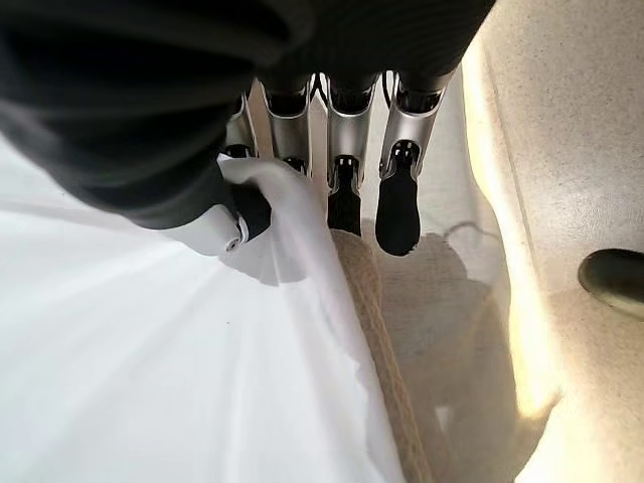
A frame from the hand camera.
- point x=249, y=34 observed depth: 1.8 inches
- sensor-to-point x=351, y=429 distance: 5.1 inches
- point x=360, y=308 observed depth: 4.8 inches
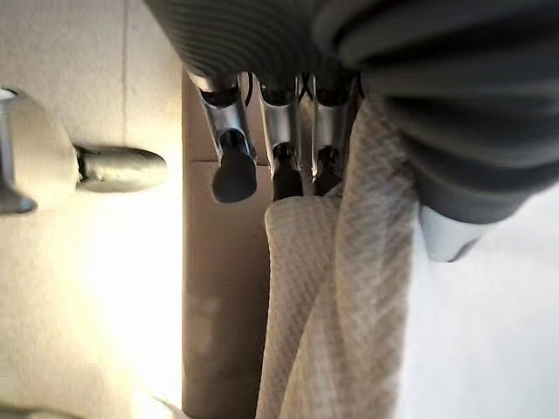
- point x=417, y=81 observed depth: 1.9 inches
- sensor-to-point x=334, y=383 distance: 2.8 inches
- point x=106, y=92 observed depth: 22.7 inches
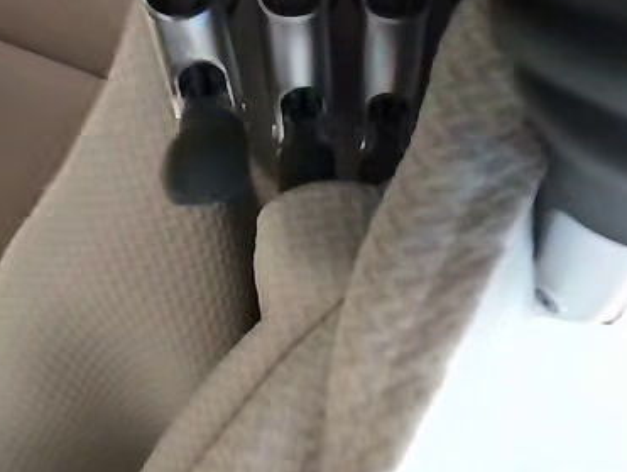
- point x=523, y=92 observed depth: 2.7 inches
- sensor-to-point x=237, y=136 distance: 3.6 inches
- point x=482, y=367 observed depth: 3.1 inches
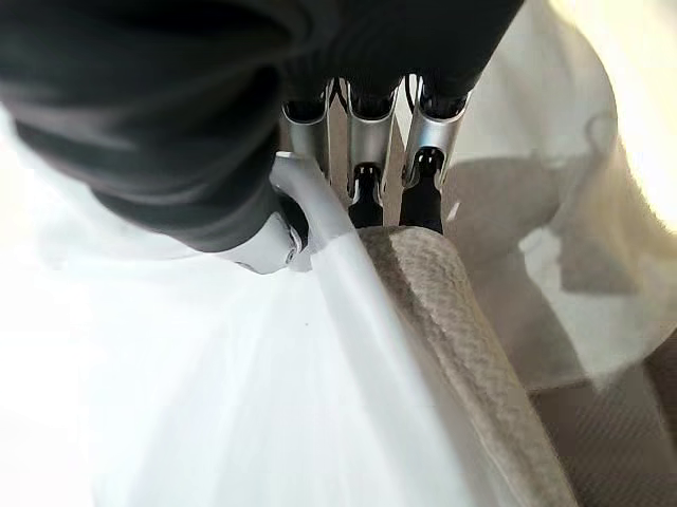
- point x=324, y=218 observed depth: 3.4 inches
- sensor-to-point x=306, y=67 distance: 2.6 inches
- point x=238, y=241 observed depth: 3.0 inches
